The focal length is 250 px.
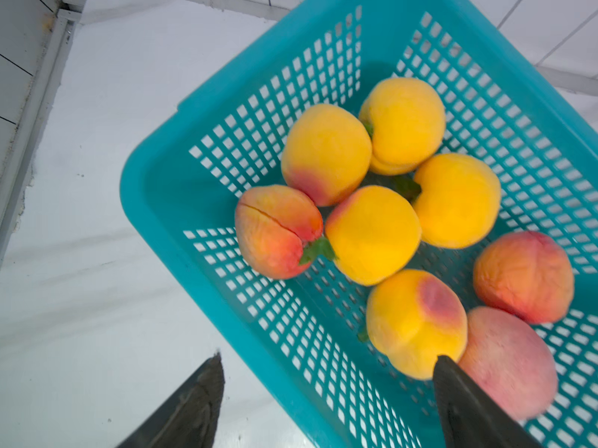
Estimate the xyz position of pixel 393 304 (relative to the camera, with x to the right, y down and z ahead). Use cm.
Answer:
(7.4, 5.7, 18.7)

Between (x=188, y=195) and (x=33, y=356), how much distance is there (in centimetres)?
21.8

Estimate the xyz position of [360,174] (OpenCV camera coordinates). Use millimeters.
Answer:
(51, -38, 201)

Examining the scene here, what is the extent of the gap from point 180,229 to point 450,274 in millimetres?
246

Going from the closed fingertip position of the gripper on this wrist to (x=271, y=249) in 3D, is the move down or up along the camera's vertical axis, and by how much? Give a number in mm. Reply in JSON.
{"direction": "up", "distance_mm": 33}

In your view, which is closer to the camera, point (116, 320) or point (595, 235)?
point (595, 235)

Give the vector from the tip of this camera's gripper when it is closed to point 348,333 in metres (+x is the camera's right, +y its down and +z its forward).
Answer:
(0.040, 0.050, 0.148)

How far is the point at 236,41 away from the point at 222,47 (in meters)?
0.016

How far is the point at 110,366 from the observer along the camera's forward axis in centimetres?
25.2

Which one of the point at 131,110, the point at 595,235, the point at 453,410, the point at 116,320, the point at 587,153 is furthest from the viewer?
the point at 131,110

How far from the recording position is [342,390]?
18.1cm

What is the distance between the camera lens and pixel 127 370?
251mm

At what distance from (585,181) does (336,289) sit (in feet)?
0.693

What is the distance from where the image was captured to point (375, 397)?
213 mm

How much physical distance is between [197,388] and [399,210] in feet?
0.523

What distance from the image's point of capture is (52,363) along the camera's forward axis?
0.837 ft

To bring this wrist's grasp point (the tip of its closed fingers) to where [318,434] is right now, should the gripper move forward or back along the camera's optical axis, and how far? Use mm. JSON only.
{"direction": "forward", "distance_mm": 47}

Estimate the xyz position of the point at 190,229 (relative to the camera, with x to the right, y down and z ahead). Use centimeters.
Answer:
(-7.3, 0.4, 18.1)

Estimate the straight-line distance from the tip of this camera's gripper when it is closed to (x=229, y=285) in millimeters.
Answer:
93

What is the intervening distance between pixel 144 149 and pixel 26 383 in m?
0.251

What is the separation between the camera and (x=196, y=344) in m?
0.251

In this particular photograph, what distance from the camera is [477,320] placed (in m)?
0.186

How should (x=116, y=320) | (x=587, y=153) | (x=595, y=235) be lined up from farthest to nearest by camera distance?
(x=116, y=320) > (x=595, y=235) > (x=587, y=153)

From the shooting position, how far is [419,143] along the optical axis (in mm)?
194

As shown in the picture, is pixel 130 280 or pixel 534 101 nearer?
pixel 534 101

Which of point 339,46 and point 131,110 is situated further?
point 131,110

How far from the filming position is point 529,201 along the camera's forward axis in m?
0.204
